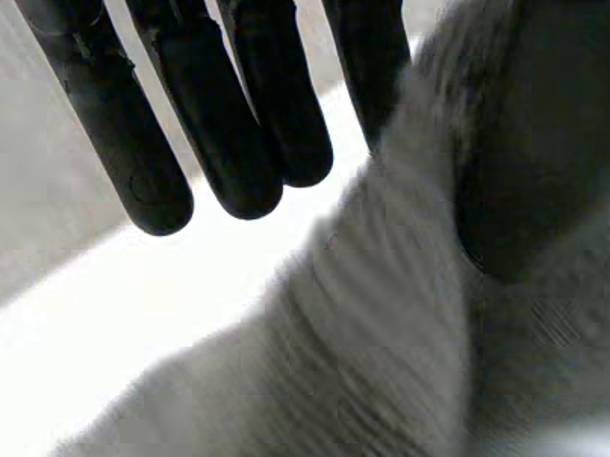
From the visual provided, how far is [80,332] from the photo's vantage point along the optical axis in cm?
45.6

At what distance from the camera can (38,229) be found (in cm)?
57.4

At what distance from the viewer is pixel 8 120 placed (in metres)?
0.557

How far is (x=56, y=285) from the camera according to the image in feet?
1.803

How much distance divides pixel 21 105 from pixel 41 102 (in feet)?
0.057

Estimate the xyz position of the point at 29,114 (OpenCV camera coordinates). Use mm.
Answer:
(-256, -107, 567)

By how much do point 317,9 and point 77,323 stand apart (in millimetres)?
465

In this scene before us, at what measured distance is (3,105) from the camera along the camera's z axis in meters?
0.555

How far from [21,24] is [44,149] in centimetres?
11.5

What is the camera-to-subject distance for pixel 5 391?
16.51 inches

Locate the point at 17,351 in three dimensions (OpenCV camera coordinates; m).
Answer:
(-0.220, 0.094, 0.465)

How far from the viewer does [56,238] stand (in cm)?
58.3

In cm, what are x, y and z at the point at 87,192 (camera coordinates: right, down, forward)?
(-21.4, -3.5, 59.6)

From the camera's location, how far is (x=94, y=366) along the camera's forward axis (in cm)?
40.8

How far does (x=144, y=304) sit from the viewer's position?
1.509ft
